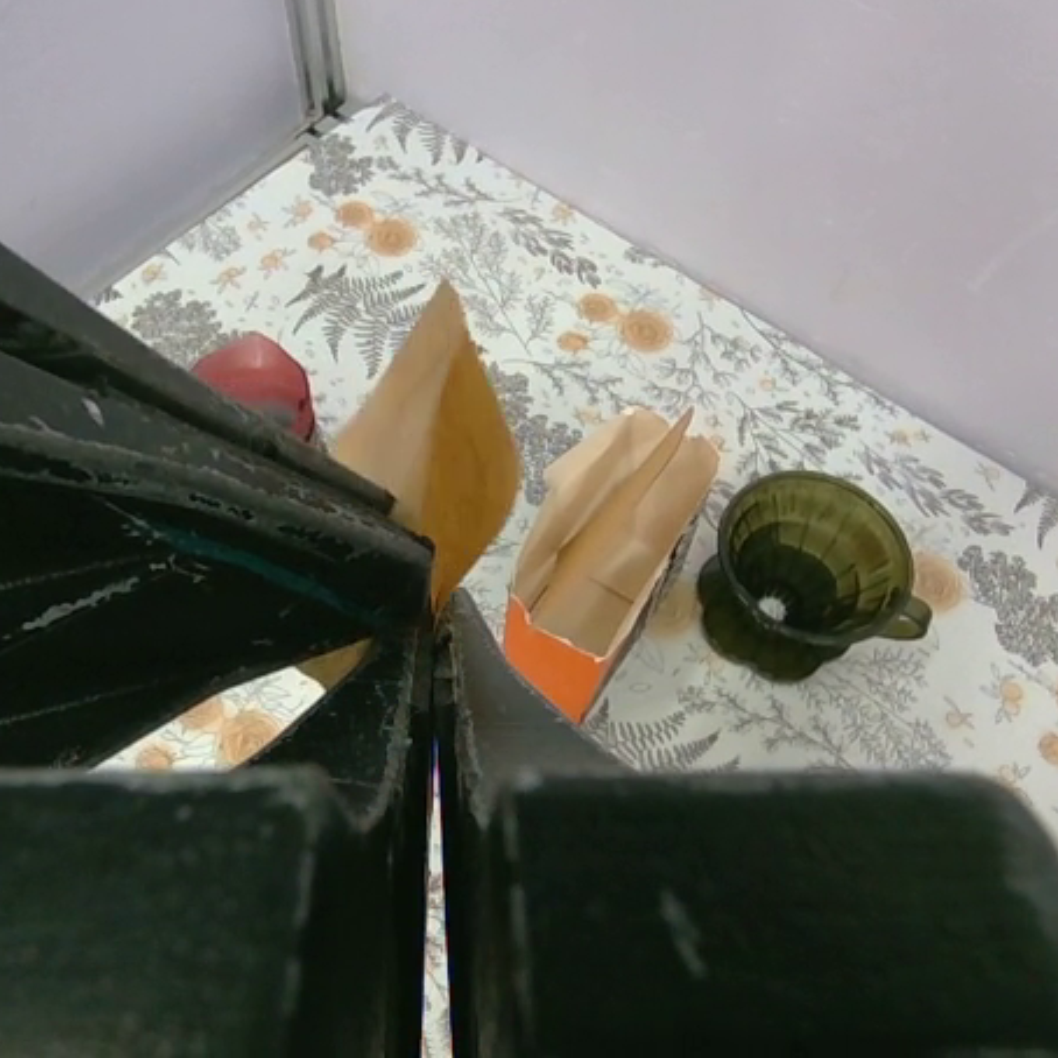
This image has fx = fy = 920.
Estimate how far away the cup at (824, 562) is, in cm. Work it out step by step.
Actual size ≈ 11.9 cm
Endpoints: (701, 606), (903, 535)
Apparent size = √((903 - 701)² + (606 - 535)²) = 214 px
Depth = focal length · actual size / apparent size = 920 · 11.9 / 214 = 51.2 cm
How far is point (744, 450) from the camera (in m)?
0.629
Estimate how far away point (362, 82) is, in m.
0.830
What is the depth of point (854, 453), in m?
0.628
